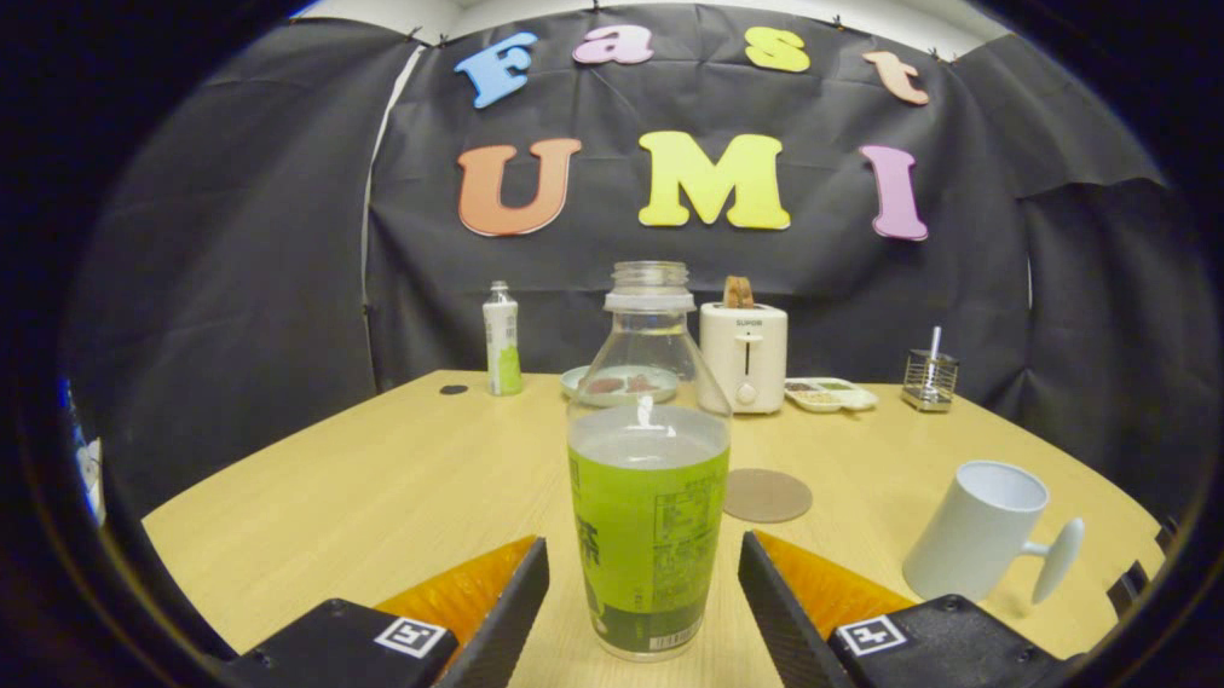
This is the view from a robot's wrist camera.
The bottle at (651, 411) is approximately 5.2 cm in width.
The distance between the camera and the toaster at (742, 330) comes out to 50.1 cm.
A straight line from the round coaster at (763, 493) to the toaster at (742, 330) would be 26.6 cm long.
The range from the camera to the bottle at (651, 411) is 12.1 cm.
